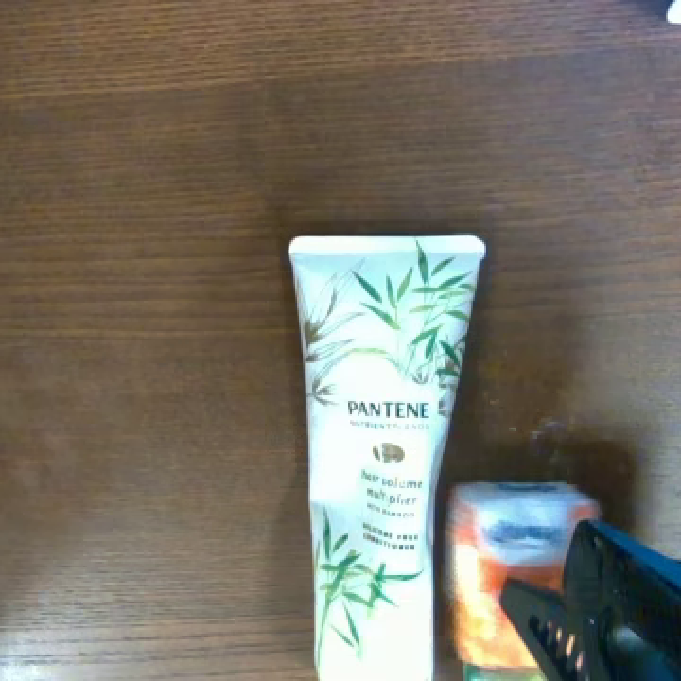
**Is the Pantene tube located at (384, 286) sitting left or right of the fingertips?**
right

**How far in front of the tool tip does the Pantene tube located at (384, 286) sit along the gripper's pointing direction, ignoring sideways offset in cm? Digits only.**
15.4

